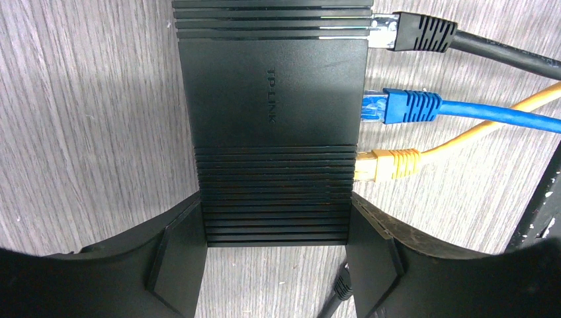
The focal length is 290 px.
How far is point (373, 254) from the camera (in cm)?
9.2
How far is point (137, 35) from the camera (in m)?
0.116
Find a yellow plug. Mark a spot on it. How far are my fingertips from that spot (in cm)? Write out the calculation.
Where the fingertips would meet: pixel (274, 195), depth ~ 14.9 cm
Yellow plug: pixel (382, 165), depth ~ 12.8 cm
Ahead = object depth - fingertip depth = 12.8 - 14.9 = -2.1 cm
Right of the fingertips ~ 4.9 cm
Down from the fingertips ~ -1.6 cm
Straight-line distance = sqrt(ahead**2 + right**2 + down**2) = sqrt((-2.1)**2 + 4.9**2 + (-1.6)**2) = 5.6 cm
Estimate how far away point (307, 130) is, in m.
0.105
